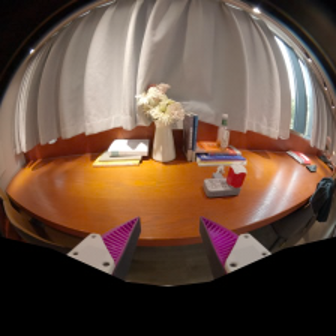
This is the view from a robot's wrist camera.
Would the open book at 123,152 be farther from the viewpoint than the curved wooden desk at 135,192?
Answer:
Yes
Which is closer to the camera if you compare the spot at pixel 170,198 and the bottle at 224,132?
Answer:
The spot at pixel 170,198
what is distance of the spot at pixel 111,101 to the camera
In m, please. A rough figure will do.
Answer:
Approximately 0.63 metres
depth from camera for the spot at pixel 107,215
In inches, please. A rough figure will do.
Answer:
Approximately 15 inches
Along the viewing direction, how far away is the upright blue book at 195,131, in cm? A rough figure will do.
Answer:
Approximately 61 centimetres
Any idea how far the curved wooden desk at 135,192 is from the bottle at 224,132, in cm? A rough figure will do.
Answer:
Approximately 53 centimetres
